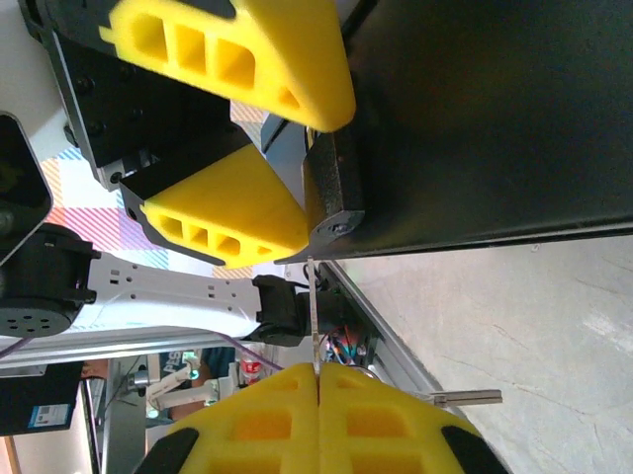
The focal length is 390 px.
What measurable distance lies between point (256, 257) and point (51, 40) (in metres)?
0.093

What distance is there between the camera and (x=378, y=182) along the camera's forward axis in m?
0.108

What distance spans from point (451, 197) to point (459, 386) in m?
0.306

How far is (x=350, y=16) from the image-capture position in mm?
115

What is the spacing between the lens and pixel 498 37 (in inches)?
2.69

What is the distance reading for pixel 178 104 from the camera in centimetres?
16.0

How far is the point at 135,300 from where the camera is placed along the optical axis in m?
0.389

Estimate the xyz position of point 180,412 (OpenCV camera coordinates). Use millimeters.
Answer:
(-499, 662, 1466)

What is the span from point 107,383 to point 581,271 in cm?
106.3

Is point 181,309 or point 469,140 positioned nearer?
point 469,140

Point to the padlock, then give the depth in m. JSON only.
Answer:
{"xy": [336, 188], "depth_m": 0.112}

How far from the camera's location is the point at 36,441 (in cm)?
335.5

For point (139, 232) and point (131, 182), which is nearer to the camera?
point (131, 182)

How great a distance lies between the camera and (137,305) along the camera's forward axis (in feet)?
1.283

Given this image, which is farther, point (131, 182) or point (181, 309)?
point (181, 309)

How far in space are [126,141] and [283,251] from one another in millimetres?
74

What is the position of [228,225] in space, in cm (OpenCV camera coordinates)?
(-3.0, -0.5, 14.2)

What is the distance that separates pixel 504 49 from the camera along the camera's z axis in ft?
0.222
